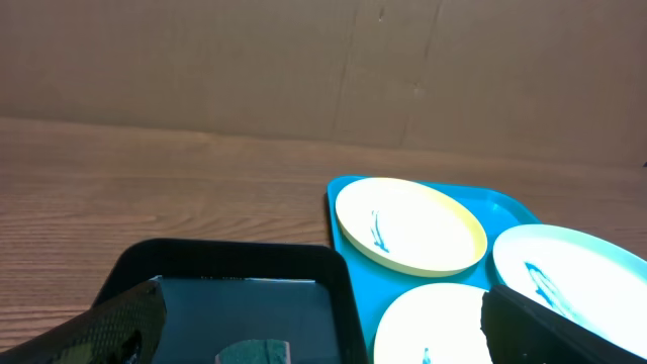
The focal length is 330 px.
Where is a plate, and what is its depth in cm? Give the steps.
Position in the image: (409, 228)
Edges: (336, 203), (484, 252)
Size in pixels = sqrt((484 - 336)^2 + (252 - 203)^2) = 156 px
Actual size ≈ 18.3 cm
Distance = focal length * actual size / size in pixels = 330 * 18.3 / 156 = 38.7 cm
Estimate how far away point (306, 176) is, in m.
0.501
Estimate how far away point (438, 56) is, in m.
0.591
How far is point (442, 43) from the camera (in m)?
0.581
